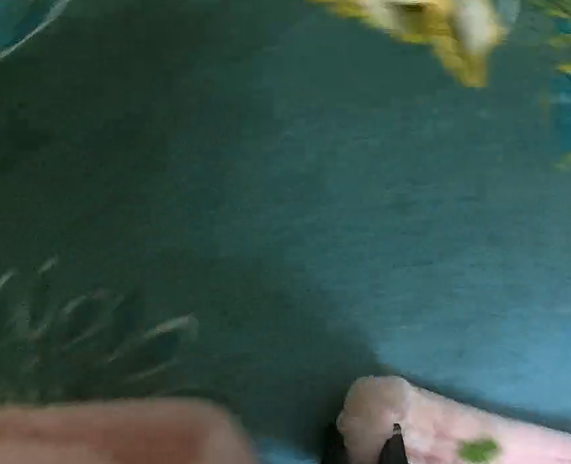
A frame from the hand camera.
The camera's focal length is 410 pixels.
depth from camera for pixel 445,13
Seen from the camera, pixel 445,13 lies at a depth of 0.124 m.
the depth at pixel 451,259?
The z-distance from the camera to pixel 451,259 is 0.119 m.
Give me the depth of pixel 518,291.
The z-distance from the camera to pixel 518,291 is 0.123 m.
Depth estimate for pixel 421,458, please.
From where the picture was taken, pixel 421,458 is about 0.110 m away.
How far apart, point to point, are pixel 518,291 and pixel 186,0?
Pixel 186,0 lies at a distance from pixel 518,291 of about 0.145 m.
Work out how far pixel 186,0 is from the camera's viewpoint.
Relative to the camera, pixel 186,0 sits at a depth of 0.111 m.
Give the depth of pixel 294,156 relative to the camera.
Pixel 294,156 sits 0.113 m from the camera.
Depth estimate for pixel 258,19, please.
Pixel 258,19 appears at a camera distance of 0.114 m.
